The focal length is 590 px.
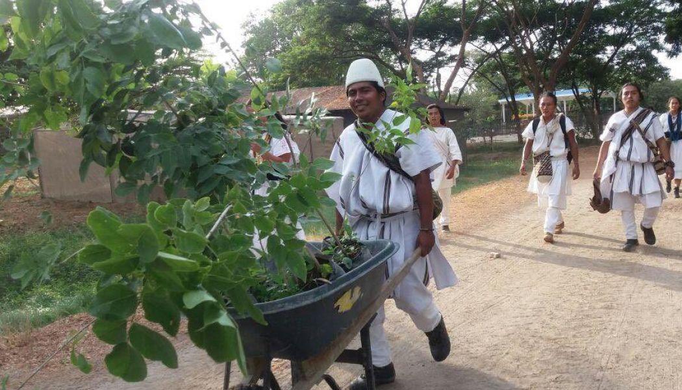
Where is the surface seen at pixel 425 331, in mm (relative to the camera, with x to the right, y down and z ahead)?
(548, 880, 3818)

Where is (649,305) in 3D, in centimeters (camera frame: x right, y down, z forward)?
(257, 92, 493)

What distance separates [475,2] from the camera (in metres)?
24.6

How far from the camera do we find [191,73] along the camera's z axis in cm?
245

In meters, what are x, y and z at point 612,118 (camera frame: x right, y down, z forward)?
(3.25, -0.91, 7.07)

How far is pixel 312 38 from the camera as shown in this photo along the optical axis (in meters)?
23.7

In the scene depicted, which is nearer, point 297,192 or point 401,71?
point 297,192

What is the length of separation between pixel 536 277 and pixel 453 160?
2780 mm

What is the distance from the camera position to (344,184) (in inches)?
145

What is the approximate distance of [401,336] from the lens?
457 centimetres

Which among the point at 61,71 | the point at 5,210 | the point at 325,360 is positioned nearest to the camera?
the point at 61,71

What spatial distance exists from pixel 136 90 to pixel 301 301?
977mm

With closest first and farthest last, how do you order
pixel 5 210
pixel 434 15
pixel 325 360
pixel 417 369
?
pixel 325 360, pixel 417 369, pixel 5 210, pixel 434 15

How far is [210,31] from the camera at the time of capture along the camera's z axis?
205cm

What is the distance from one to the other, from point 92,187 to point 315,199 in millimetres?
11214

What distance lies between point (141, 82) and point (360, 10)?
2105 centimetres

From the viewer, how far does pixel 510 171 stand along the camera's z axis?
17.2 meters

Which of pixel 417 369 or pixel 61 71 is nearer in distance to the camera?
pixel 61 71

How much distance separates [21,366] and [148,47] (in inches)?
137

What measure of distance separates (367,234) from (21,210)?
391 inches

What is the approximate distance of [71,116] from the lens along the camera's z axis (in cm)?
228

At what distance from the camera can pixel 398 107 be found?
3.46m

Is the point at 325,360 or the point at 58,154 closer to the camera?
the point at 325,360
